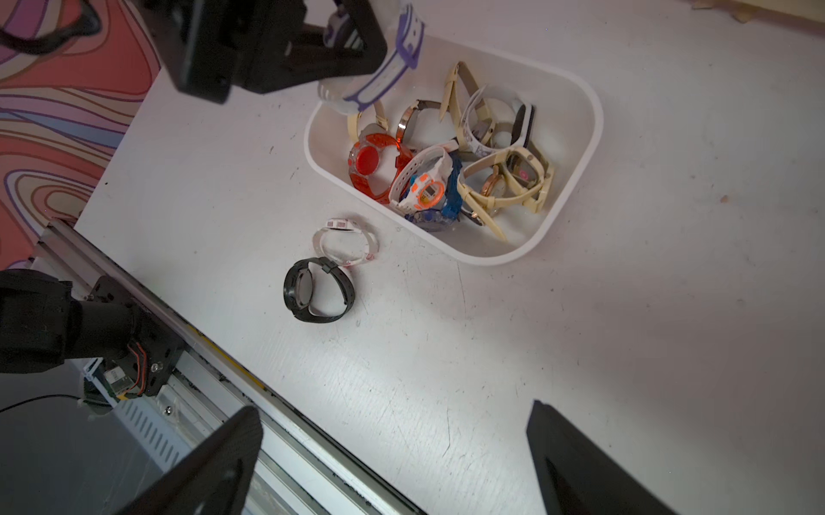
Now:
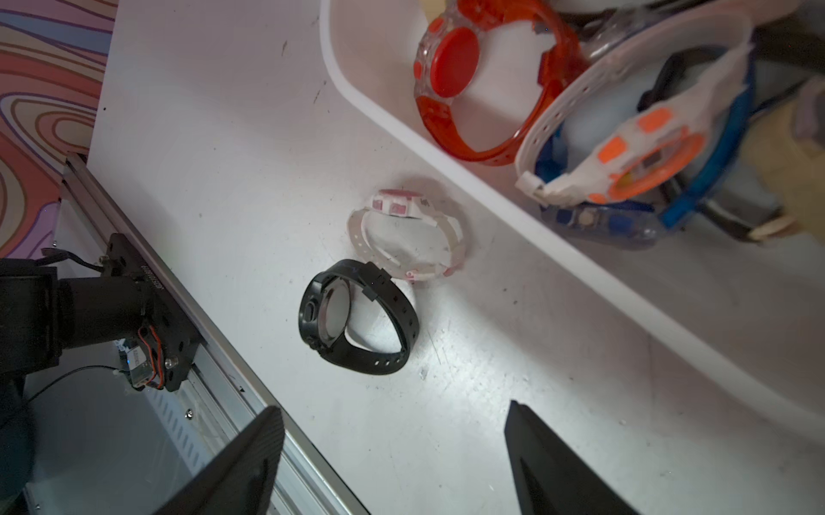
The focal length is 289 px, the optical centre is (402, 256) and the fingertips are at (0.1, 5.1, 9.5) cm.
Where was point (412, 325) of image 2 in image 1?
[350, 289]
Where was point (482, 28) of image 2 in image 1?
[378, 147]
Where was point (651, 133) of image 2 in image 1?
[423, 181]
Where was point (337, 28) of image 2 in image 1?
[312, 140]
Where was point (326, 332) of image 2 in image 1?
[299, 301]
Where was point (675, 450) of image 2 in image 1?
[475, 324]
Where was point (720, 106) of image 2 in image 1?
[445, 174]
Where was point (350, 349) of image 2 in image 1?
[313, 316]
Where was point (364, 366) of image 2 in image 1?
[322, 321]
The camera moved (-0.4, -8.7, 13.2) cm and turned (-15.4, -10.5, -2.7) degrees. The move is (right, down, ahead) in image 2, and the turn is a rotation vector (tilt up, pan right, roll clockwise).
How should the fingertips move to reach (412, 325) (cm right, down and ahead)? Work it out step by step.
In image 1: (350, 289)
Lens distortion: small
Corrected for the turn = (350, 289) rotated by (15.4, 10.5, 2.7) degrees = (404, 209)
Parallax in y = 209 − 325 = -116 px
Pixels from centre = 209 − 256 = -47 px
Depth = (focal length × move down − pixels from centre × move ahead) ÷ parallax = (289 × (-8.7) − (-47) × 13.2) ÷ (-116) = (-2514.3 − (-620.4)) ÷ (-116) = -1893.9 ÷ (-116) = 16.3 cm
Right of the camera ≈ 0.6 cm
Down from the camera ≈ 3.6 cm
From the fingertips = (right, down, depth) − fingertips = (0.6, 3.6, 16.3) − (0.1, 5.1, 9.5) = (0.5, -1.5, 6.8) cm
Between the fingers? no
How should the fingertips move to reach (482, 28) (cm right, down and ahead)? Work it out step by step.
In image 1: (378, 147)
Lens distortion: small
Corrected for the turn = (378, 147) rotated by (15.4, 10.5, 2.7) degrees = (440, 45)
Parallax in x = 440 − 482 = -42 px
Pixels from centre = 440 − 402 = 38 px
Depth = (focal length × move right − pixels from centre × move ahead) ÷ parallax = (289 × (-0.4) − 38 × 13.2) ÷ (-42) = (-115.6 − 501.6) ÷ (-42) = -617.2 ÷ (-42) = 14.7 cm
Right of the camera ≈ 4.1 cm
Down from the camera ≈ -10.8 cm
From the fingertips = (right, down, depth) − fingertips = (4.1, -10.8, 14.7) − (0.1, 5.1, 9.5) = (4.0, -15.9, 5.2) cm
Between the fingers? no
